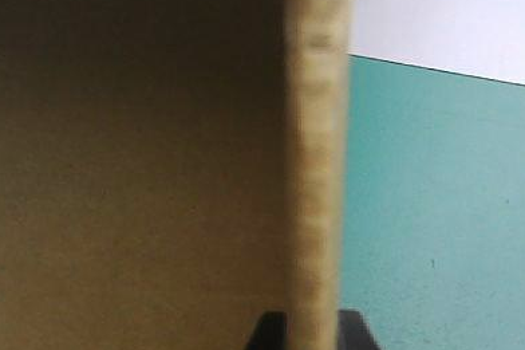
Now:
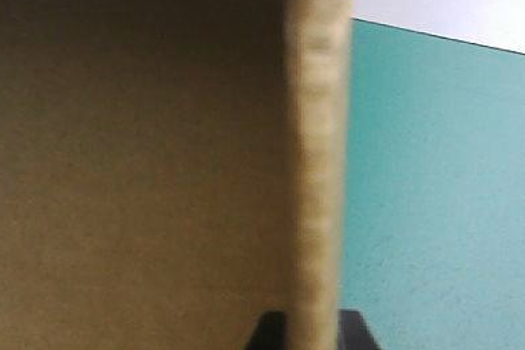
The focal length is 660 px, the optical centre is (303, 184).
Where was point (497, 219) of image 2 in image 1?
[363, 195]
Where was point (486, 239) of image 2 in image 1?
[353, 211]
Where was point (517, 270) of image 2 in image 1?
[375, 234]
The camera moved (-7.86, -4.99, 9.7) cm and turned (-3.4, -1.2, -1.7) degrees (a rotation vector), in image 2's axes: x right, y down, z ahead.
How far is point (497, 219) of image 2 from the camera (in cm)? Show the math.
Same point in image 1: (363, 195)
Lens distortion: small
Without the rotation = (363, 195) rotated by (3.4, 1.2, 1.7) degrees = (377, 158)
Parallax in x = 377 - 497 = -120 px
Pixels from centre = 377 - 303 = 74 px
Depth = (focal length * move right - pixels from centre * move ahead) / parallax = (660 * (-7.86) - 74 * 9.7) / (-120) = (-5187.6 - 717.8) / (-120) = -5905.4 / (-120) = 49.2 cm
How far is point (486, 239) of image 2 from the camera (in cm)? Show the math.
Same point in image 1: (353, 211)
Lens distortion: small
Without the rotation = (353, 211) rotated by (3.4, 1.2, 1.7) degrees = (367, 174)
Parallax in x = 367 - 486 = -119 px
Pixels from centre = 367 - 303 = 64 px
Depth = (focal length * move right - pixels from centre * move ahead) / parallax = (660 * (-7.86) - 64 * 9.7) / (-119) = (-5187.6 - 620.8) / (-119) = -5808.4 / (-119) = 48.8 cm
